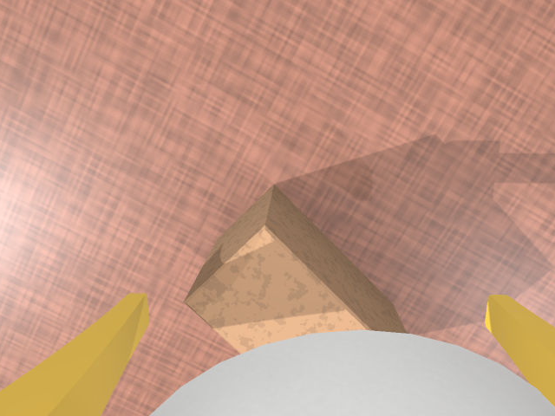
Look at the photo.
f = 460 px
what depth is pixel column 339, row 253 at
19.0 centimeters.

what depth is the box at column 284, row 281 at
13.2 centimeters.

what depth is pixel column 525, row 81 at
17.8 centimeters.

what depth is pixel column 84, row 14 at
17.8 centimeters.

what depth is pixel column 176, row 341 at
21.0 centimeters.

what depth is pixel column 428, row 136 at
18.4 centimeters.

